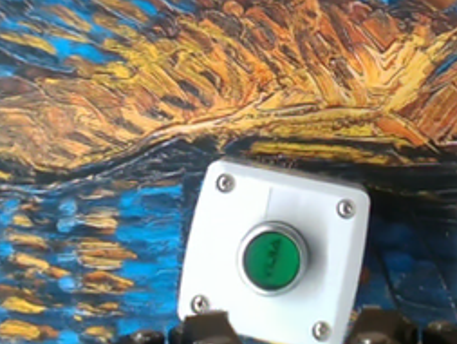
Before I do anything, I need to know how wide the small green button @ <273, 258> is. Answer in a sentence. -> For the small green button @ <273, 258>, the width is 0.9 in.
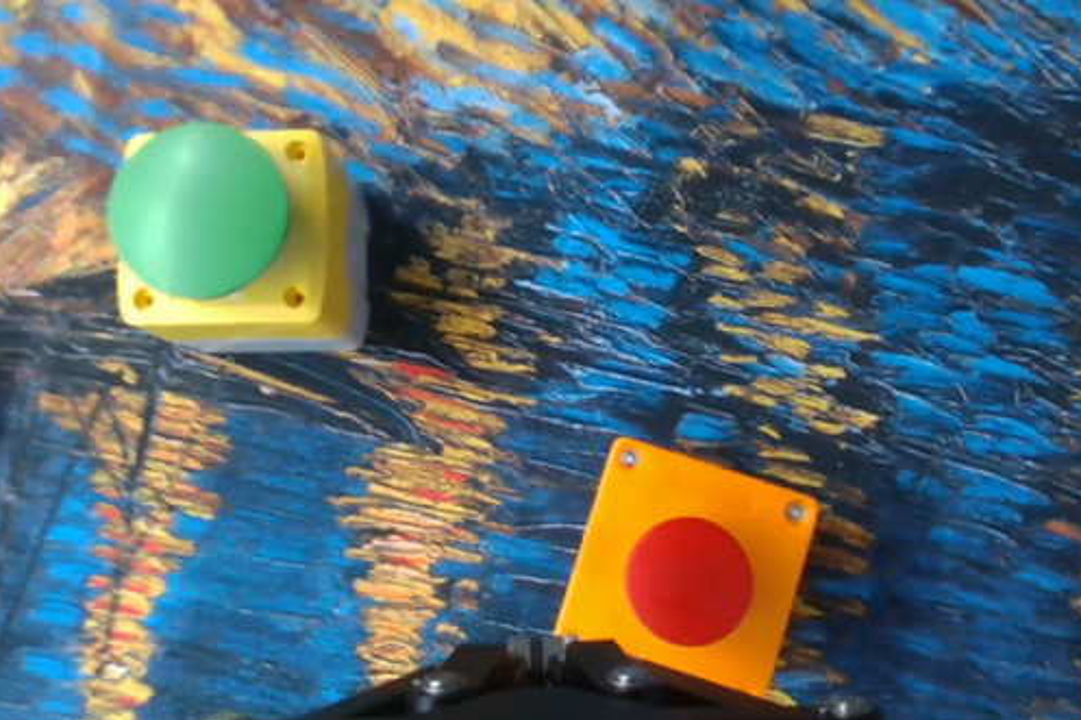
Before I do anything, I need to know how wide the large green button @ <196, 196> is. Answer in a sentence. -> For the large green button @ <196, 196>, the width is 2.3 in.
